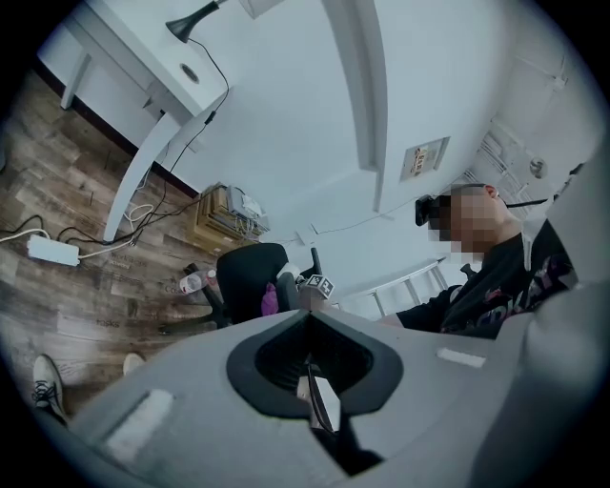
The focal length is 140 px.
Comparing pixel (264,150) with pixel (344,217), the nearer to the camera is pixel (264,150).
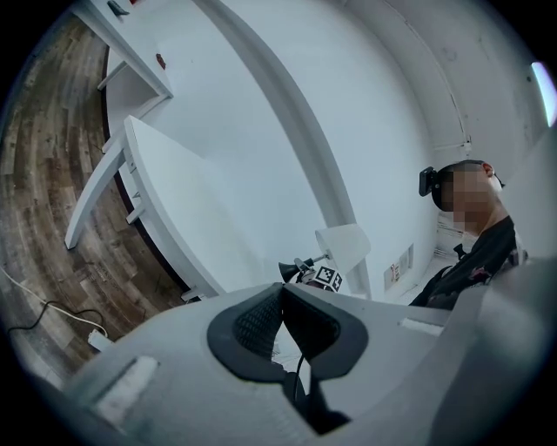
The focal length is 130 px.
Comparing pixel (312,181) with pixel (183,196), the nearer to the camera is pixel (183,196).
